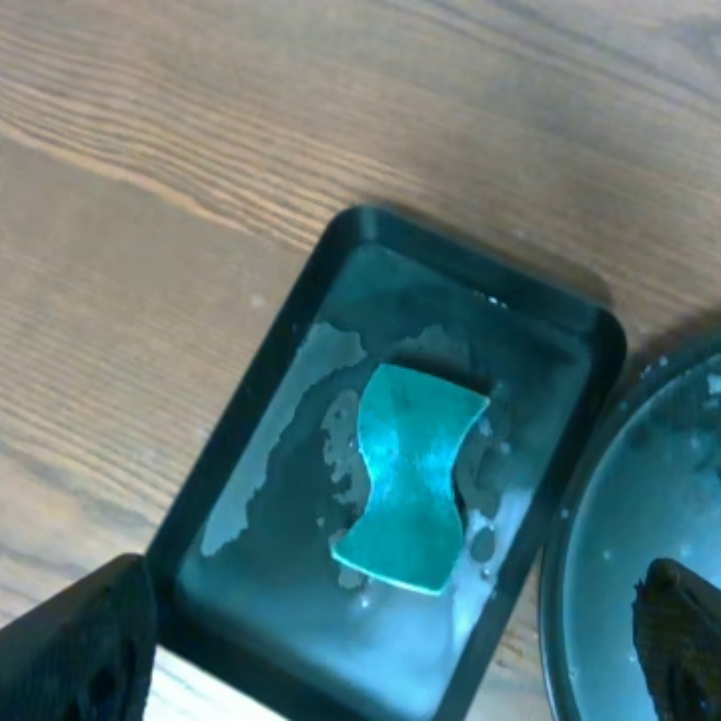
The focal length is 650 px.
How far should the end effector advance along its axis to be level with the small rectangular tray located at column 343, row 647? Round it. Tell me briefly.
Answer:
The small rectangular tray: 19 centimeters.
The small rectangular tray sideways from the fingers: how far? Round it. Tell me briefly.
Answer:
3 centimeters left, roughly.
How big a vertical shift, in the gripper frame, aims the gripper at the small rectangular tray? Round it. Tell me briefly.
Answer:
Roughly 24 centimeters down.
